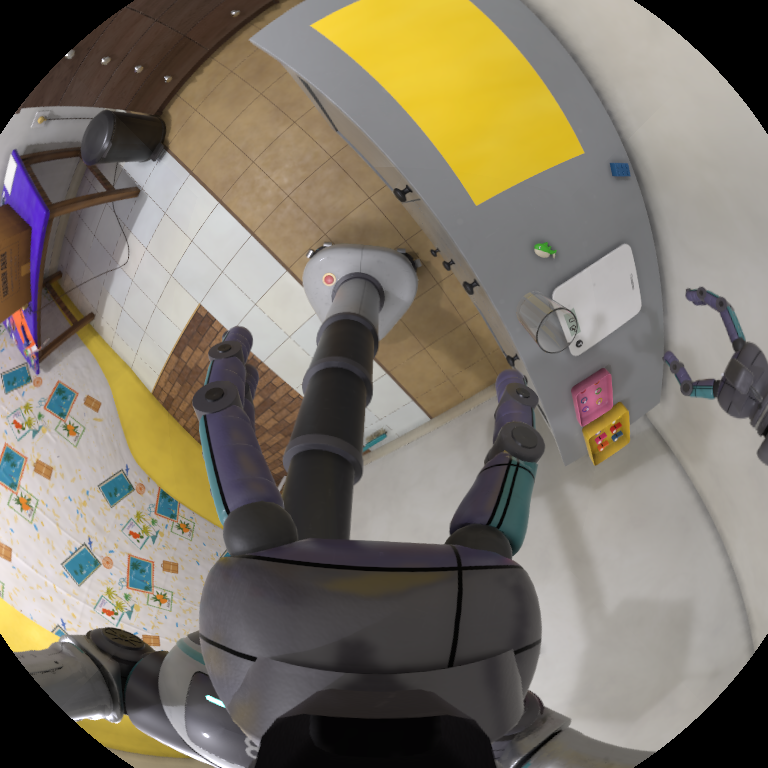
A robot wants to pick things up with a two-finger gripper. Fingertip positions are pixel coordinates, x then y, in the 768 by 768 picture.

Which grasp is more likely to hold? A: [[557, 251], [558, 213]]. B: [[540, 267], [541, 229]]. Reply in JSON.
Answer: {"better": "B", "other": "slips"}

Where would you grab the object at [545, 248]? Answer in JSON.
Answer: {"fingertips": [[535, 233], [551, 266]]}

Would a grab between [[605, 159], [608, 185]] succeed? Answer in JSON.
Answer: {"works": false, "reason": "misses"}

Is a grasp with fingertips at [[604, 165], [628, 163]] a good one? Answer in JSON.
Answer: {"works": false, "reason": "blocked"}

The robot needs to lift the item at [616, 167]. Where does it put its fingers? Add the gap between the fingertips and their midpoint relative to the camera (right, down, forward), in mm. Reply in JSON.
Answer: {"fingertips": [[616, 157], [620, 181]], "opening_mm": 46, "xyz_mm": [417, -381, 252]}

